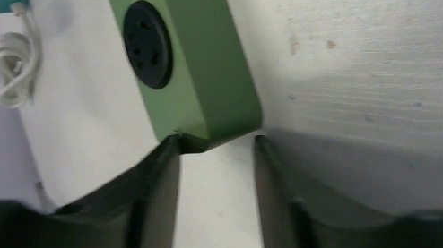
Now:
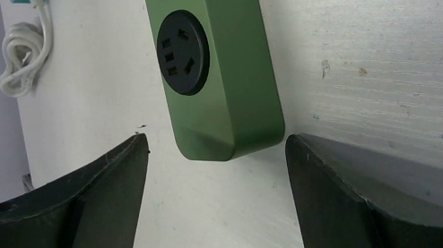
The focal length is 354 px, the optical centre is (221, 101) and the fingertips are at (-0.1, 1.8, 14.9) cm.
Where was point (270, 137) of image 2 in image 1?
[248, 122]
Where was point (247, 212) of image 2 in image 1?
[237, 201]
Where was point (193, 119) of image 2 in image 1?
[167, 113]
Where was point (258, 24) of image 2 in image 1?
[223, 7]
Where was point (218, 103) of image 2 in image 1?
[187, 94]
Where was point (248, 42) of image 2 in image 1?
[214, 27]
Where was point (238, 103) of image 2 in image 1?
[210, 91]
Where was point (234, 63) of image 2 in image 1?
[200, 50]
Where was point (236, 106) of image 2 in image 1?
[207, 95]
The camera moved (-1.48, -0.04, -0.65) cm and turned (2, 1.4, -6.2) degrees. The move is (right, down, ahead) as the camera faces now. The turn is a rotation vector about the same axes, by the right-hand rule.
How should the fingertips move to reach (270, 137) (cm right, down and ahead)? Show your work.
Same point in image 1: (248, 122)
Lens distortion: small
Corrected for the turn = (248, 122) rotated by (-2, -1.4, 6.2) degrees = (236, 137)
Shift in x = 236 - 270 = -34 px
Pixels from centre = 236 - 221 = 15 px
Depth = (focal length × move right - pixels from centre × move ahead) / shift = (354 × (-1.48) - 15 × (-0.65)) / (-34) = (-523.92 - (-9.75)) / (-34) = -514.17 / (-34) = 15.1 cm
Right of the camera = (x - centre x) × depth / focal length = (270 - 221) × 15.1 / 354 = 2.1 cm
Down from the camera = (y - centre y) × depth / focal length = (137 - 101) × 15.1 / 354 = 1.5 cm
From the fingertips = (right, down, depth) - fingertips = (2.1, 1.5, 15.1) - (-0.1, 1.8, 14.9) = (2.2, -0.3, 0.2) cm
Between the fingers? maybe
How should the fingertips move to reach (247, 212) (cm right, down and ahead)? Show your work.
Same point in image 1: (237, 201)
Lens distortion: small
Corrected for the turn = (237, 201) rotated by (-2, -1.4, 6.2) degrees = (217, 215)
Shift in x = 217 - 247 = -30 px
Pixels from centre = 217 - 221 = -4 px
Depth = (focal length × move right - pixels from centre × move ahead) / shift = (354 × (-1.48) - (-4) × (-0.65)) / (-30) = (-523.92 - 2.6) / (-30) = -526.52 / (-30) = 17.6 cm
Right of the camera = (x - centre x) × depth / focal length = (247 - 221) × 17.6 / 354 = 1.3 cm
Down from the camera = (y - centre y) × depth / focal length = (212 - 101) × 17.6 / 354 = 5.5 cm
From the fingertips = (right, down, depth) - fingertips = (1.3, 5.5, 17.6) - (-0.1, 1.8, 14.9) = (1.4, 3.7, 2.7) cm
Between the fingers? no
